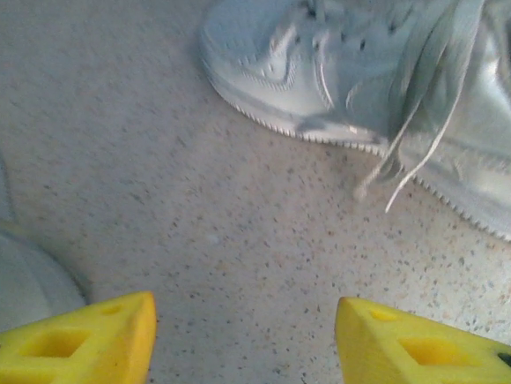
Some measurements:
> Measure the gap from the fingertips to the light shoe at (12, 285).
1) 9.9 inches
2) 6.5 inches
2
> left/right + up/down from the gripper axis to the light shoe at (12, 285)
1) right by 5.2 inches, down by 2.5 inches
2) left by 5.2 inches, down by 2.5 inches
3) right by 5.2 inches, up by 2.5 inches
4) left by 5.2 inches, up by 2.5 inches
2
